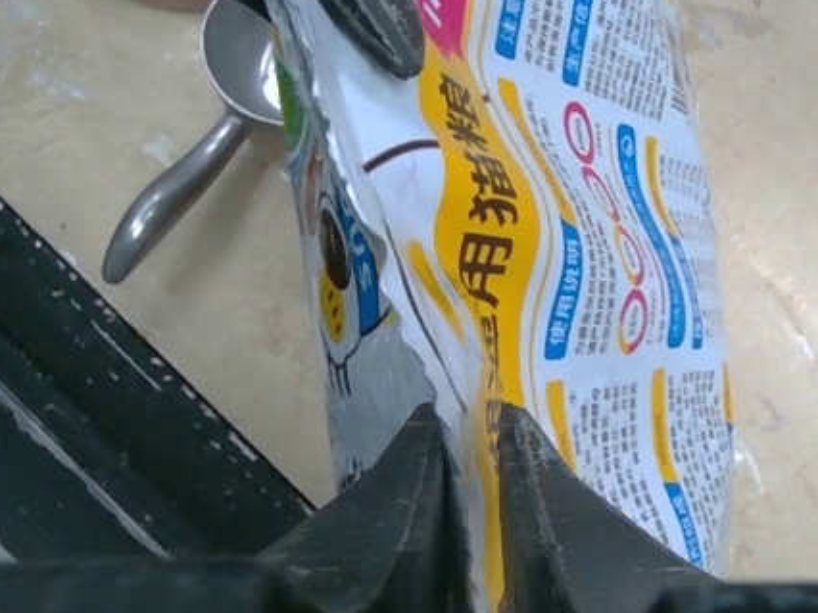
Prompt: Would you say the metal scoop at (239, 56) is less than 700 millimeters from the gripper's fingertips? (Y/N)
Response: Y.

